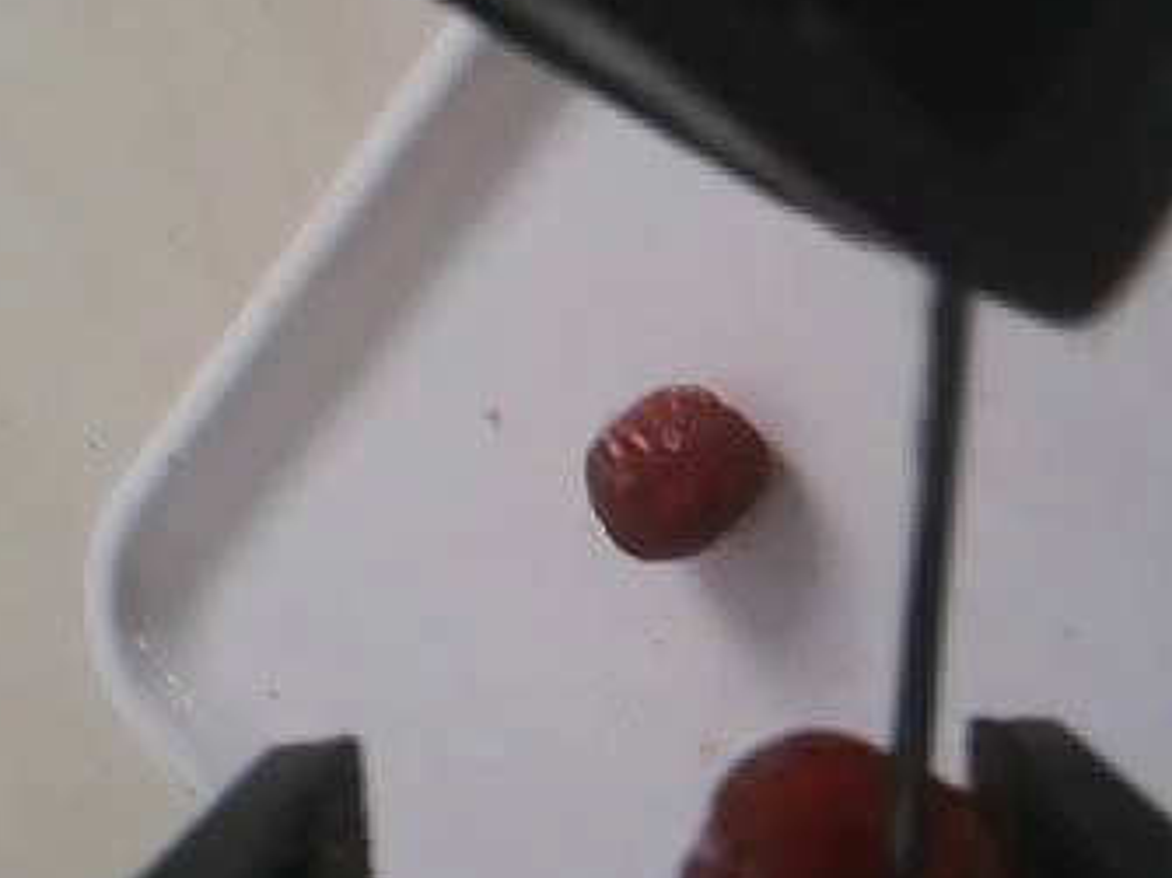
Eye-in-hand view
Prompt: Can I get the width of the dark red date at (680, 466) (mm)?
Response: 25

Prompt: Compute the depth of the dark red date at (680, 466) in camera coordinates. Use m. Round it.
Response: 0.23

